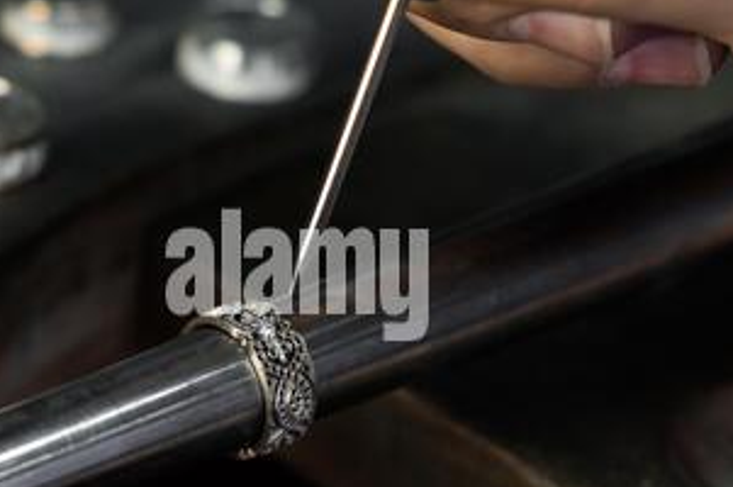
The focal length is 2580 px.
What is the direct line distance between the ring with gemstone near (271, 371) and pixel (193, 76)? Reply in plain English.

Just about 12.9cm.

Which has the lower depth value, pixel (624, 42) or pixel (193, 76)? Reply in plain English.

Going with pixel (624, 42).

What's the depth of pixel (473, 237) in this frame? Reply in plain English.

I'd estimate 36.0cm.

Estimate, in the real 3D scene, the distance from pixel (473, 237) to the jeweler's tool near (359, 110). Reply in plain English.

The distance is about 2.5cm.

